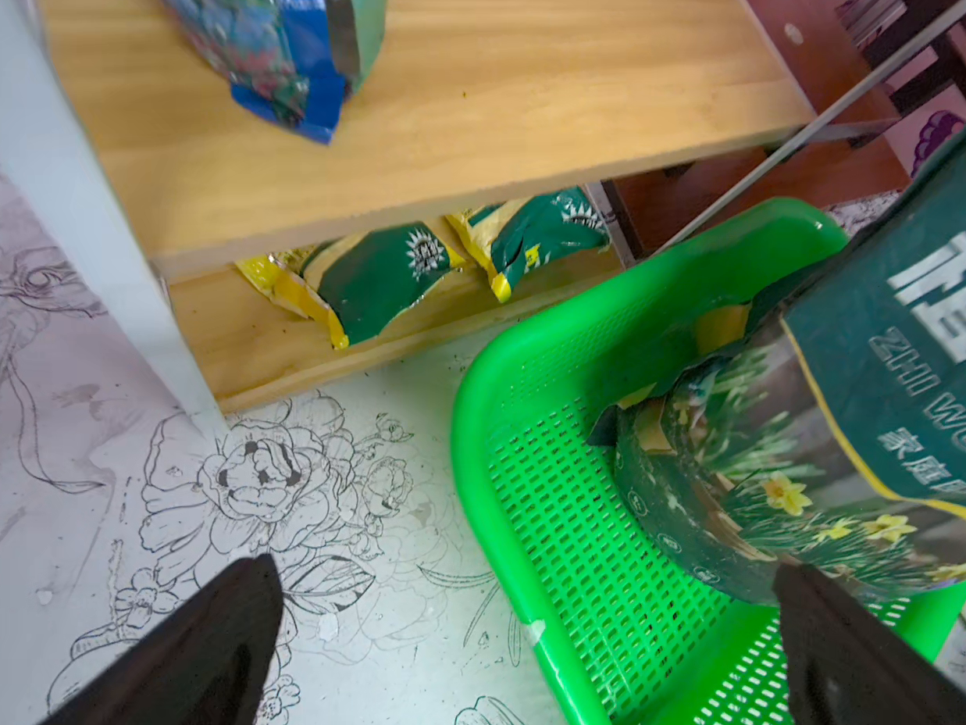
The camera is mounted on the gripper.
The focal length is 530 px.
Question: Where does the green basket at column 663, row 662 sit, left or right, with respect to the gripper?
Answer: right

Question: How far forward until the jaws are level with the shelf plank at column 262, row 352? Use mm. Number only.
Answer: 182

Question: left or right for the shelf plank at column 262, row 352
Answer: left

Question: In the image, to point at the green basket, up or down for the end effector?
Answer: down

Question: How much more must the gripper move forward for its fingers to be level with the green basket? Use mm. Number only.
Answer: 140

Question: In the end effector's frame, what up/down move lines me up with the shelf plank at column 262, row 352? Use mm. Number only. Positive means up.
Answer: -69

